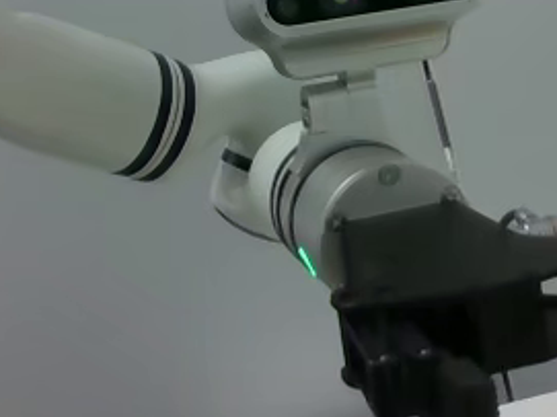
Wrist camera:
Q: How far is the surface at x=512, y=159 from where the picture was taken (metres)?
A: About 0.754 metres.
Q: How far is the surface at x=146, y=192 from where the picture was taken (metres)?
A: About 0.750 metres.
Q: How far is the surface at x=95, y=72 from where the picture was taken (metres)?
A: About 0.493 metres.
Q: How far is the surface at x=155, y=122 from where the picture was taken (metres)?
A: About 0.509 metres.
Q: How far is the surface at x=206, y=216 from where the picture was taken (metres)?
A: About 0.753 metres.
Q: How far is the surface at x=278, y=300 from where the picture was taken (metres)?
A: About 0.763 metres.
